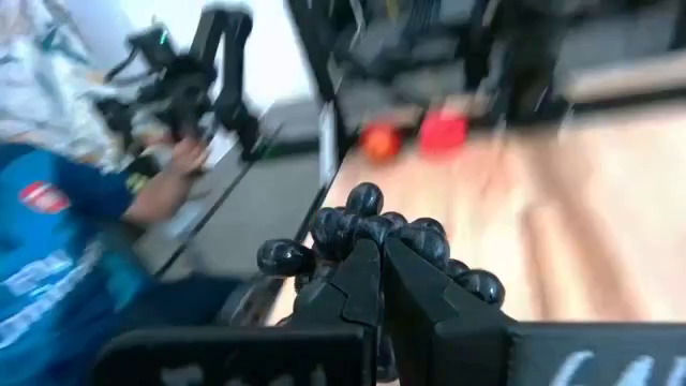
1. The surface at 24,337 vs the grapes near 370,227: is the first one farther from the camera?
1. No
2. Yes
2.
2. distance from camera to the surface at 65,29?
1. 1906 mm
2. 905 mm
1.
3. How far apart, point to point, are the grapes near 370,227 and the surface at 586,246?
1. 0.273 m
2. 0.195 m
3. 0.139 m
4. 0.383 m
4.
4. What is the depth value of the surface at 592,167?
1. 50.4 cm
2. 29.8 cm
1.
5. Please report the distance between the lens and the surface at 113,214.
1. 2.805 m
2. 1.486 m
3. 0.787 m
3.
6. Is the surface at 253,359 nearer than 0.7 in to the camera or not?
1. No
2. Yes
1.
